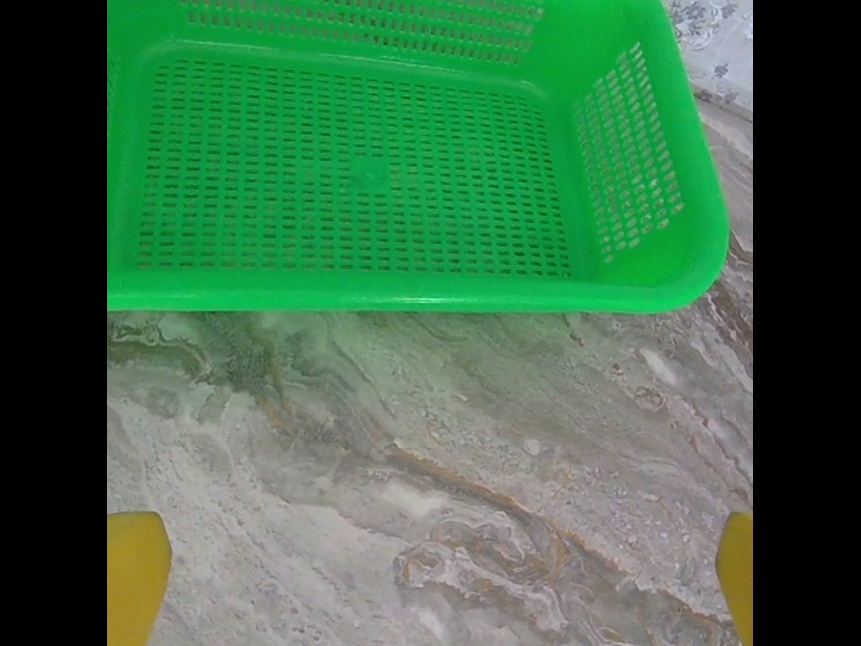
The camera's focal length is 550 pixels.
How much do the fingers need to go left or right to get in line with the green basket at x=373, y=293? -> My estimate is 3.0 centimeters left.
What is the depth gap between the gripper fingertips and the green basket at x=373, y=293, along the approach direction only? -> 15.6 centimeters forward.
